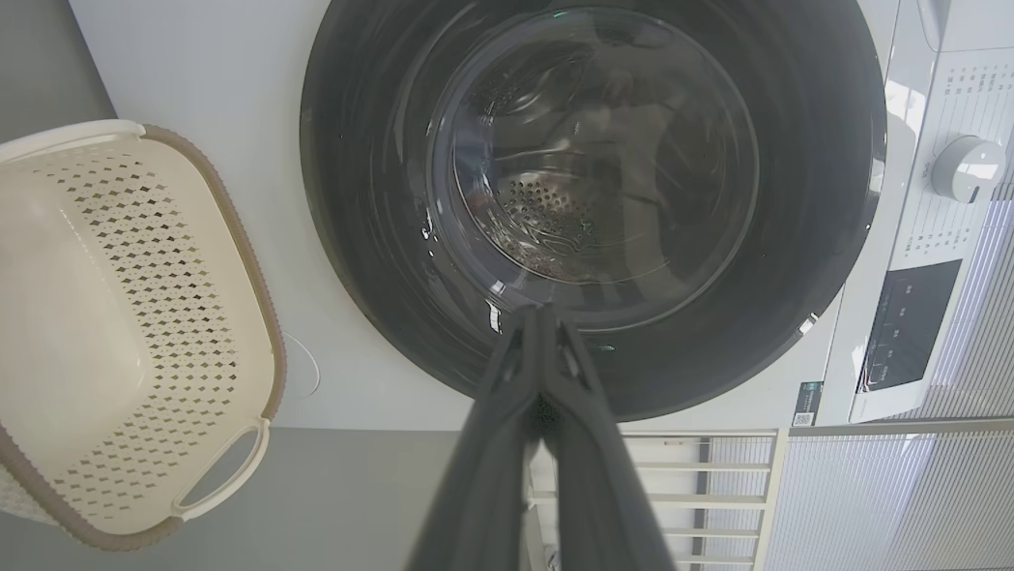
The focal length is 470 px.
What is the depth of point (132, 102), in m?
0.412
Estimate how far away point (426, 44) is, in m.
0.348
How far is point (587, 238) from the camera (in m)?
0.456
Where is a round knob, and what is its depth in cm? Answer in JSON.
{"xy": [967, 168], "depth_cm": 36.7}
